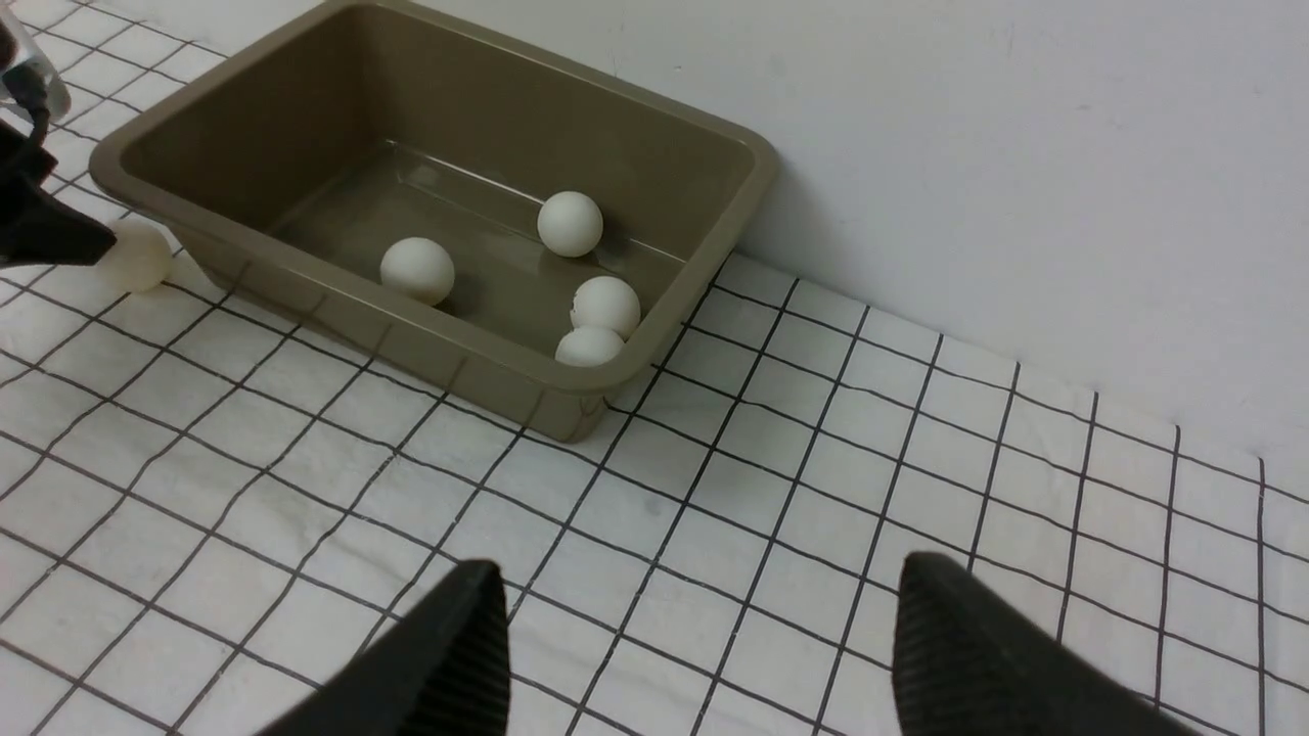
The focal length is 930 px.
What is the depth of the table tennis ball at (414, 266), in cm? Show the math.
Physical span ≈ 4.1 cm
Opposite edges: (385, 253), (453, 284)
Span in the image = sqrt((453 - 385)^2 + (284 - 253)^2) = 75 px
Depth = focal length * physical span / span in the image = 930 * 4.1 / 75 = 50.8 cm
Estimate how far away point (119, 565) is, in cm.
41.6
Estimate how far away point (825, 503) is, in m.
0.485
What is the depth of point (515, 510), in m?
0.459
